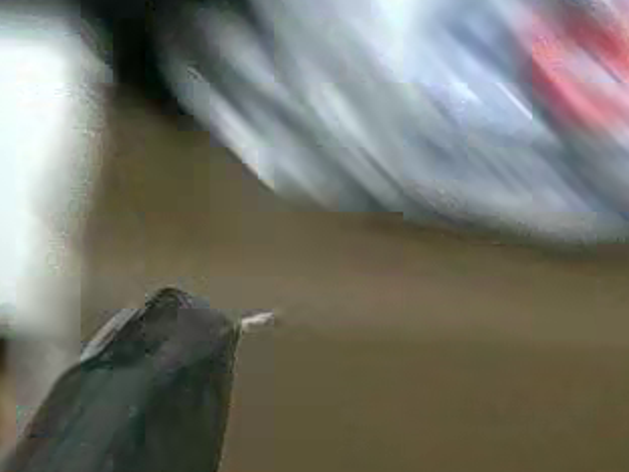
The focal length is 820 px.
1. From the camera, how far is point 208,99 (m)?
0.438 meters
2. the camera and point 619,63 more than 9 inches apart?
yes
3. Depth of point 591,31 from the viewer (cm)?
37.9 centimeters
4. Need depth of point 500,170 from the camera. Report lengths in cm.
39.4 centimeters
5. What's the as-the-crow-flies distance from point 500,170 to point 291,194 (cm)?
10.9 centimeters
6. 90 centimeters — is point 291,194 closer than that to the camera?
yes
